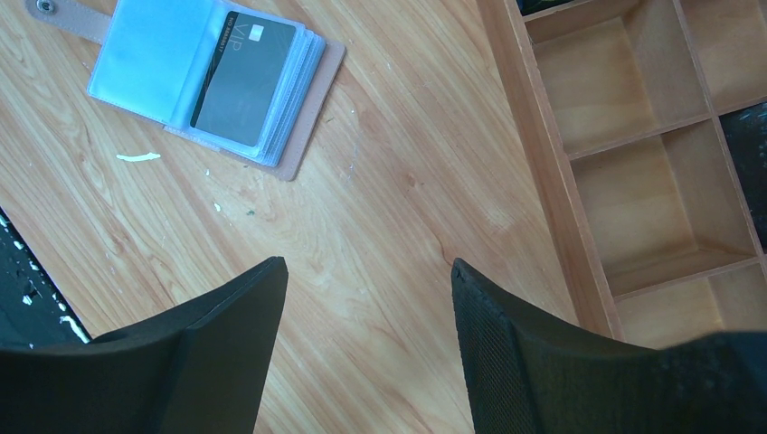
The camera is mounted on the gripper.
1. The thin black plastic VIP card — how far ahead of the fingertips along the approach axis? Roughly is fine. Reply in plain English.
It's 17 centimetres.
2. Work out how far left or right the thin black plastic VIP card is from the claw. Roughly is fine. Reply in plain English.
Something like 8 centimetres left.
